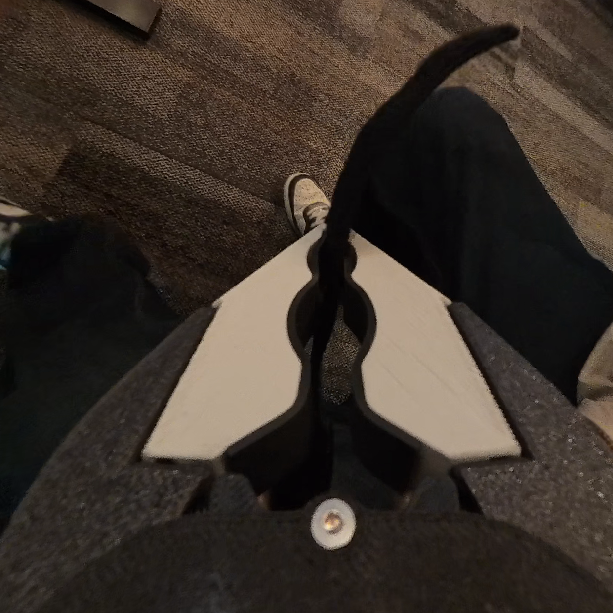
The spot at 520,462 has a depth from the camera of 0.06 m.
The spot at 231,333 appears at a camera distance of 0.09 m.
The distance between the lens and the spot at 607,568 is 0.05 m.
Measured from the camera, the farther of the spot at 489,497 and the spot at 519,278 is the spot at 519,278.
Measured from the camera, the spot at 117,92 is 0.81 m away.
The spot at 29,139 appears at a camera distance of 0.75 m.
